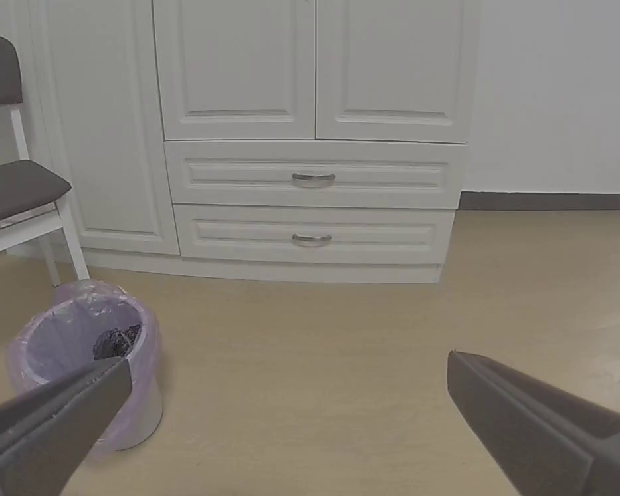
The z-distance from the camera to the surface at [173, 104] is 77 centimetres.
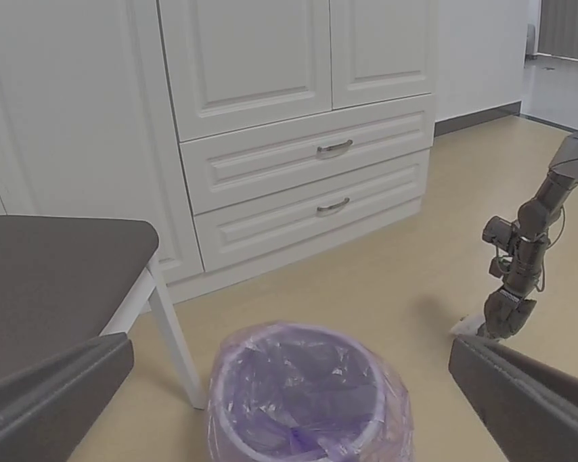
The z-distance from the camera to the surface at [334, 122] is 87 centimetres.
